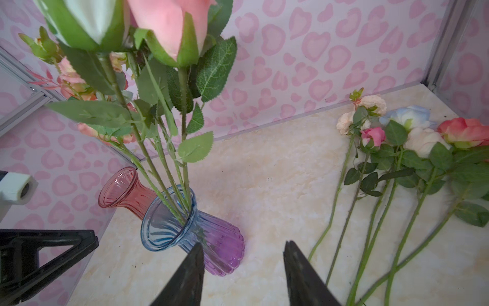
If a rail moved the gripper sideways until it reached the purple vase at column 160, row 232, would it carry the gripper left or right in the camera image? left
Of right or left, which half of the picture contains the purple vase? left
